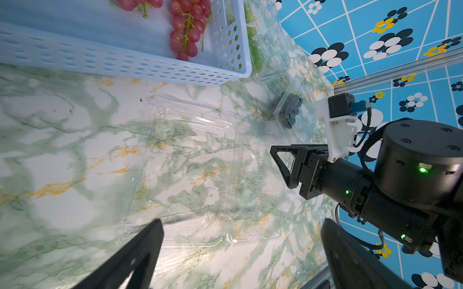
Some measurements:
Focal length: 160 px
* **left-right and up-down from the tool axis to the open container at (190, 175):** 3.1 inches left; 3.3 inches down
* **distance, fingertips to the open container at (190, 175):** 7.3 inches
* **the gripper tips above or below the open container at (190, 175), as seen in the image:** below
